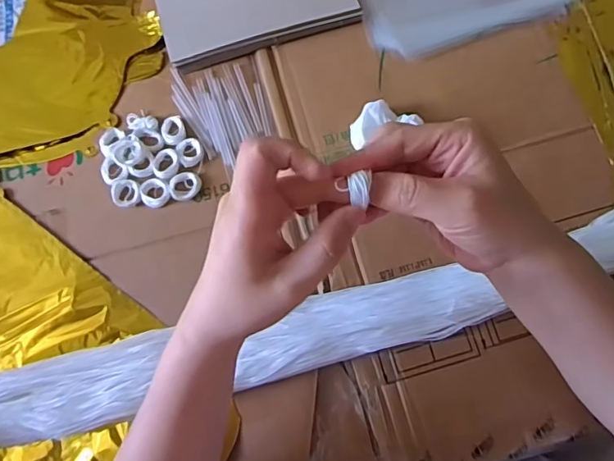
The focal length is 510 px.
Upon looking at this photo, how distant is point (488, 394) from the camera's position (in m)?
0.42

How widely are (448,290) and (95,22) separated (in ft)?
1.49

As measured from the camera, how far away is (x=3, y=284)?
1.528 feet

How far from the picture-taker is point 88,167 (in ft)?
1.65

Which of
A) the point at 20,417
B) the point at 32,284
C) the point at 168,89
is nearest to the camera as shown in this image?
the point at 20,417

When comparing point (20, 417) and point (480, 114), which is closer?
point (20, 417)

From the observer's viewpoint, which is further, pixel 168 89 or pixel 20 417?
pixel 168 89

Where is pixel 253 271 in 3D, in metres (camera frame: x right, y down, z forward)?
(-0.025, 0.020, 0.245)

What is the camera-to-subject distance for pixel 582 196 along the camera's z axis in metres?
0.46

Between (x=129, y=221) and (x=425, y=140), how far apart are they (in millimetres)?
315

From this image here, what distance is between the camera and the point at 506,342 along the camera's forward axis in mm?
428

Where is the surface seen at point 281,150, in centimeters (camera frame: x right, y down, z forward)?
(-1.2, -3.7, 24.0)

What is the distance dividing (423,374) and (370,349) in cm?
5.0

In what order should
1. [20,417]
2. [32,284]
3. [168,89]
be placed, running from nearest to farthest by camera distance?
1. [20,417]
2. [32,284]
3. [168,89]

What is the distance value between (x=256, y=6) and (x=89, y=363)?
0.37 m

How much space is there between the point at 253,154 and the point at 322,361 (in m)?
0.24

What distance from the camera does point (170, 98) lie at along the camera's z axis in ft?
1.70

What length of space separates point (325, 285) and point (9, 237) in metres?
0.29

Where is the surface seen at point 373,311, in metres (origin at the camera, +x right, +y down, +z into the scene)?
(0.056, 0.068, 0.428)

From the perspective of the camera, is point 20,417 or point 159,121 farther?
point 159,121

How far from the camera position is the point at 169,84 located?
52.2 centimetres

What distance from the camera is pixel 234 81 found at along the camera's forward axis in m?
0.52

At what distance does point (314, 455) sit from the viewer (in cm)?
41.7
